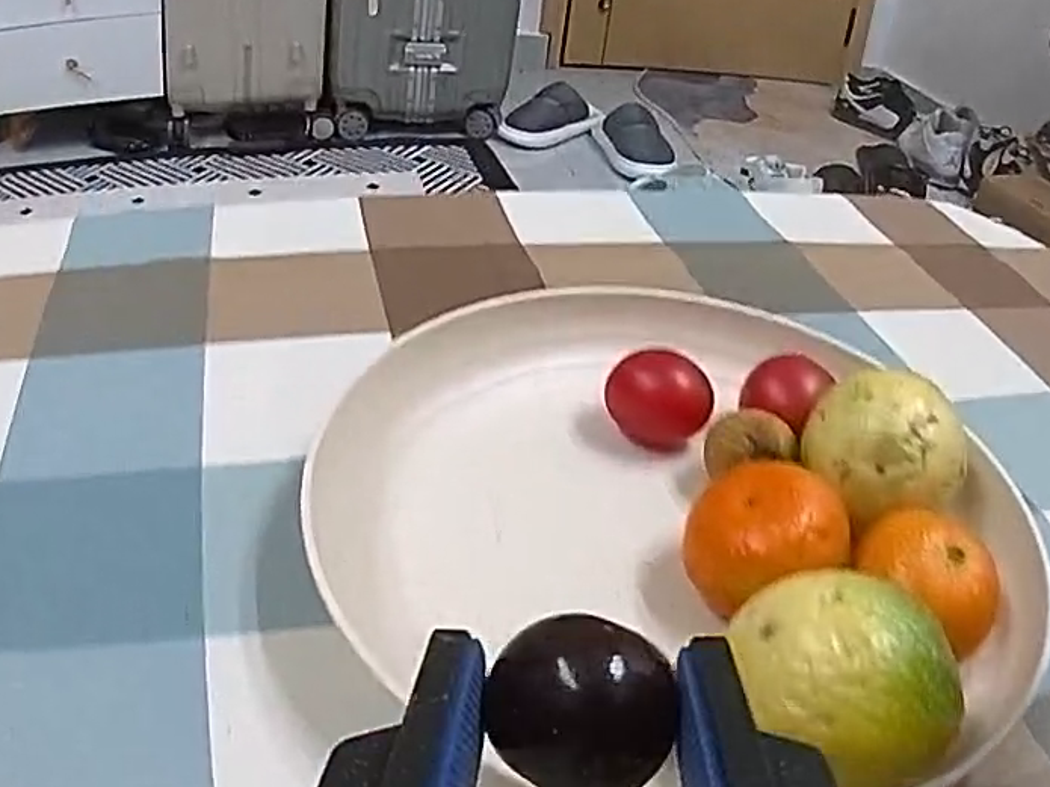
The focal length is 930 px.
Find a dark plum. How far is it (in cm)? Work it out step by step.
Pixel: (583, 703)
Endpoints: (504, 651), (661, 764)
Apparent size = √((661 - 504)² + (764 - 651)²) = 193 px
True size ≈ 2.5 cm
Depth = focal length × true size / apparent size = 930 × 2.5 / 193 = 12.0 cm
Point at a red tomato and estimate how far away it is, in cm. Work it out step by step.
Pixel: (659, 396)
Endpoints: (624, 358), (692, 437)
Apparent size = √((692 - 624)² + (437 - 358)²) = 104 px
True size ≈ 3.1 cm
Depth = focal length × true size / apparent size = 930 × 3.1 / 104 = 27.7 cm
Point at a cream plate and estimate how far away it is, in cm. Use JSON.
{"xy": [473, 491], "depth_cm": 25.5}
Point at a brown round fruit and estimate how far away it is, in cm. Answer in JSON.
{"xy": [742, 437], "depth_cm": 25.6}
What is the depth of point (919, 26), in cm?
225.4
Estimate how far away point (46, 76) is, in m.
1.369
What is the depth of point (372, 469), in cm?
24.2
